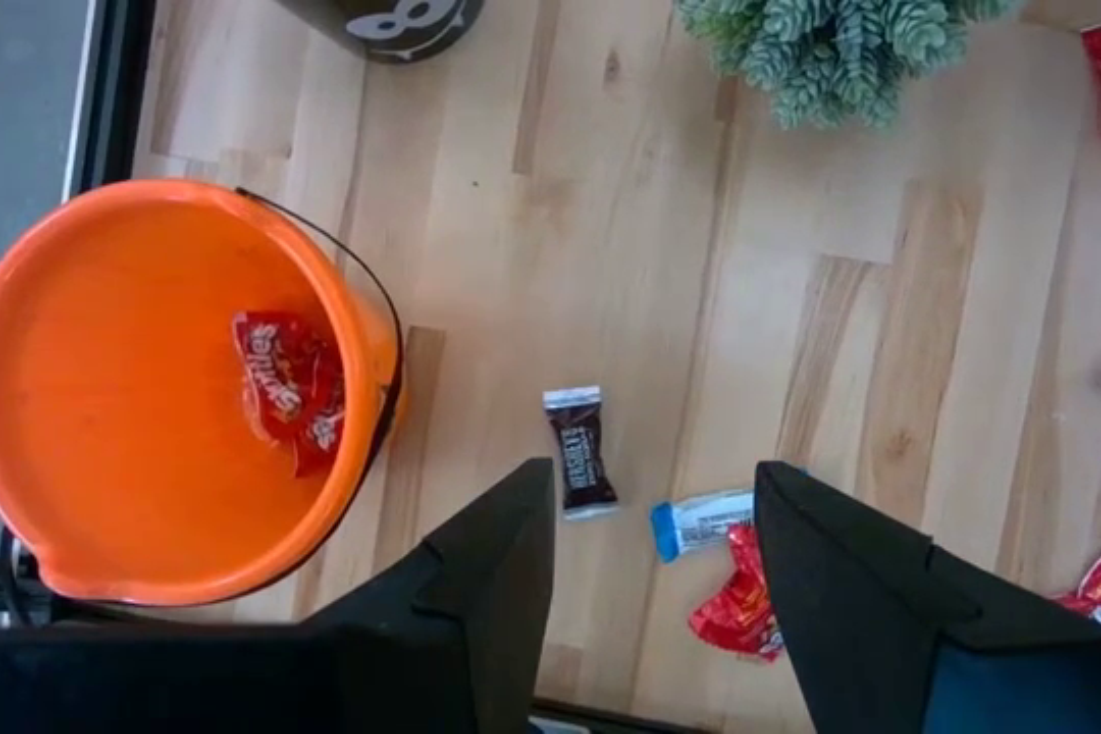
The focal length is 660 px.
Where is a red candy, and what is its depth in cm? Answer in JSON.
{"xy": [735, 622], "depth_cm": 35.6}
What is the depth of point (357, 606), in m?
0.061
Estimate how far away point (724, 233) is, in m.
0.370
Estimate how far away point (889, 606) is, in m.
0.066
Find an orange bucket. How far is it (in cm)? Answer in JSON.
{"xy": [153, 502], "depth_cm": 30.2}
